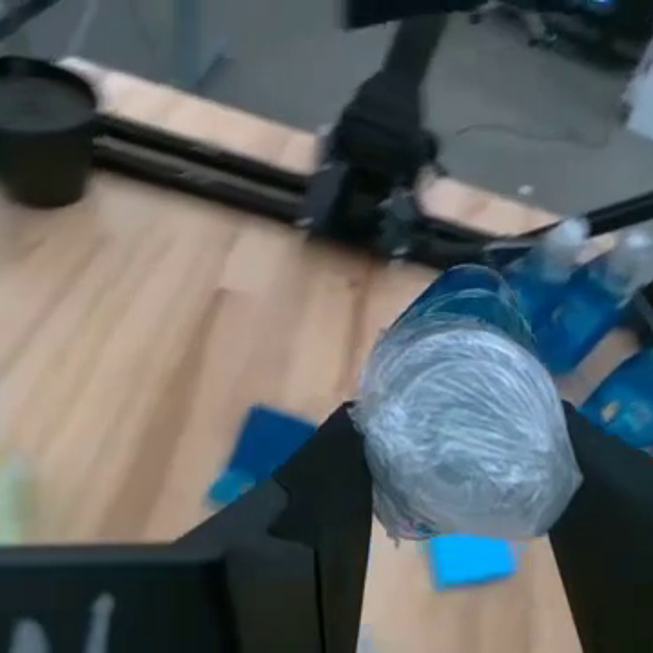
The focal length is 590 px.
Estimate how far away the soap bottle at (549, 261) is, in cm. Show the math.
Actual size ≈ 4.4 cm
Endpoints: (535, 245), (567, 282)
Size in the image = √((567 - 535)² + (282 - 245)²) = 49 px
Distance = focal length × actual size / size in the image = 590 × 4.4 / 49 = 53.0 cm
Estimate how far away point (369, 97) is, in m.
0.553
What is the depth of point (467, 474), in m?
0.077
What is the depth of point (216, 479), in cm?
43.2
